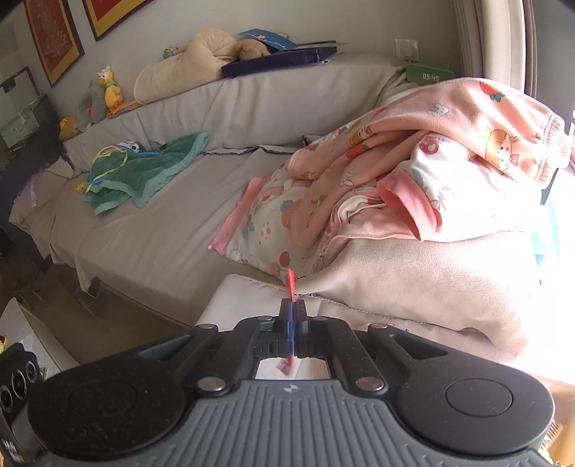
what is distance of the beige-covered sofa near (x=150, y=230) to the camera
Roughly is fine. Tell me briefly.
It's about 29 inches away.
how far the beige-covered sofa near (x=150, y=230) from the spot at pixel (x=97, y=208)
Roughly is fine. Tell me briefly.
16 inches
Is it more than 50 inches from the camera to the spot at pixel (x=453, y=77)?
No.
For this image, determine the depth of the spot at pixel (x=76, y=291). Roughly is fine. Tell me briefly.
Looks like 41 inches.
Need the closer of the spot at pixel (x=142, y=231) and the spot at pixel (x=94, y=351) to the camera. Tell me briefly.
That would be the spot at pixel (x=142, y=231).
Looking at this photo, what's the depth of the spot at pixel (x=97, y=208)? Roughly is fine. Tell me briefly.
I'd estimate 35 inches.
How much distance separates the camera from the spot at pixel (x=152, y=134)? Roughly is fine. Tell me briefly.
Roughly 42 inches from the viewpoint.
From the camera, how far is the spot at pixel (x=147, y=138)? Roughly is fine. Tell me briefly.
44 inches, roughly.
